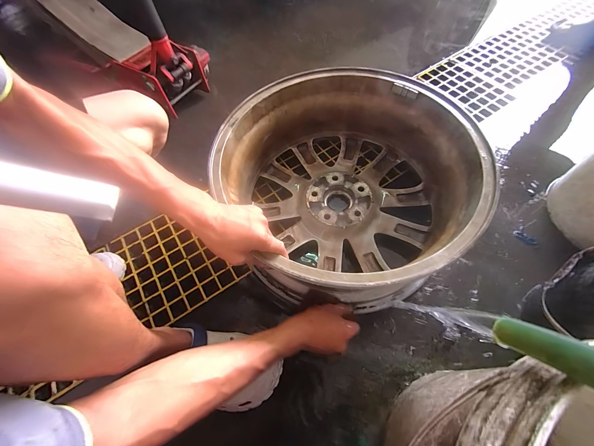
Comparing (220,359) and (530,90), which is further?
(530,90)

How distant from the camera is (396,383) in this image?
17.73 inches

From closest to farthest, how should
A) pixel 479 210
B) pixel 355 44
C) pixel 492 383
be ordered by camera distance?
pixel 492 383
pixel 479 210
pixel 355 44

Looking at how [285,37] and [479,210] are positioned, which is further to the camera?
[285,37]

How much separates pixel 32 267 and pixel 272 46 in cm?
113.8

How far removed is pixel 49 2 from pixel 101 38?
17.2cm

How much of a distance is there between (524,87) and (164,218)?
1.182 m

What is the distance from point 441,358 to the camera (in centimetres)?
46.2

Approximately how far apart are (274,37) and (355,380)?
4.007ft

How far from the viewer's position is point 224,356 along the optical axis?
1.096 ft

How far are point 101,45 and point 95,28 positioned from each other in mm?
53

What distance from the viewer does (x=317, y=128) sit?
67.8cm

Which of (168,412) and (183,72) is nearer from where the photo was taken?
(168,412)

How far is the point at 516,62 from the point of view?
2.897ft

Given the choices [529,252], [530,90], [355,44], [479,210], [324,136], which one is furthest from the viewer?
[355,44]

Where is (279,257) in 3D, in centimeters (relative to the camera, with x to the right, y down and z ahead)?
(-2.5, 4.9, 36.6)

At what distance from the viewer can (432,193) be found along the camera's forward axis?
1.913ft

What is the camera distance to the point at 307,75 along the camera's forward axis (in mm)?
574

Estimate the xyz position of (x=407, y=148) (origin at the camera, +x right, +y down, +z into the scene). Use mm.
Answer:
(264, -178, 615)

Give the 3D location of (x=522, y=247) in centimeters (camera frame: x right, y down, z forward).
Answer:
(48.4, 5.2, 55.4)

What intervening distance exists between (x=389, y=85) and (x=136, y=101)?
0.527 m

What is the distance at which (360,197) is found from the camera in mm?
588

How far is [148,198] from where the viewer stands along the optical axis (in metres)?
0.323
